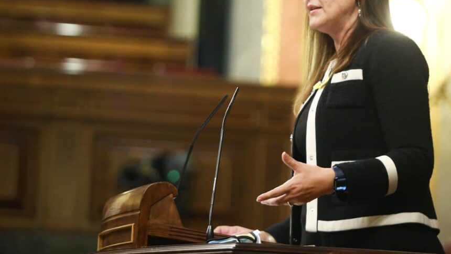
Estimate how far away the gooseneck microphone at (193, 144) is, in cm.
729.7
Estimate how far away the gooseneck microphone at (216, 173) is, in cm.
703.4
